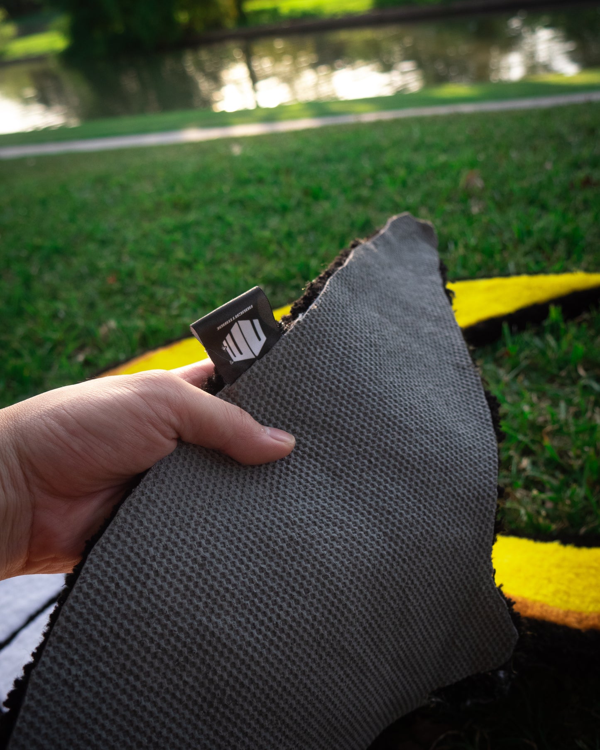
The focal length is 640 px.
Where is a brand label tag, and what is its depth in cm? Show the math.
Pixel: (238, 333)
Endpoints: (214, 362), (267, 297)
Span in the image = sqrt((267 - 214)^2 + (362 - 297)^2) = 84 px
Actual span ≈ 4.2 cm
Depth = focal length * actual span / span in the image = 640 * 4.2 / 84 = 32.0 cm
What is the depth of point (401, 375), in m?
0.35
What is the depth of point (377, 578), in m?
0.30
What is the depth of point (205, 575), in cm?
27.8
